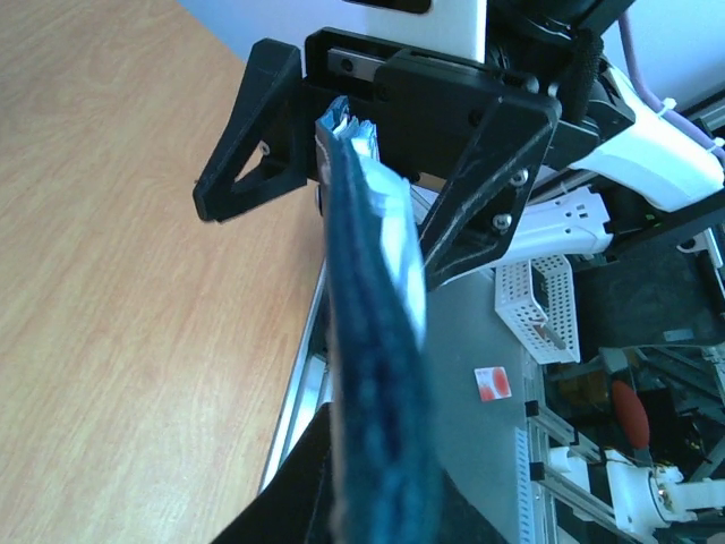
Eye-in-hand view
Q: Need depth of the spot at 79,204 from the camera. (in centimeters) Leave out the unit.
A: 40.4
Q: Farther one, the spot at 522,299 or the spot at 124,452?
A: spot at 522,299
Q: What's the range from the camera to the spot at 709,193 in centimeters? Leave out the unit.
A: 37.7
